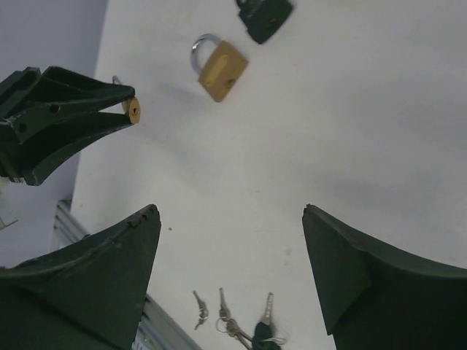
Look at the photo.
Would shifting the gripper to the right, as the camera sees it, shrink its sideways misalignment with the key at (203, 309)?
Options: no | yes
no
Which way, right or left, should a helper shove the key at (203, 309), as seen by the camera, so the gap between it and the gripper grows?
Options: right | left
left
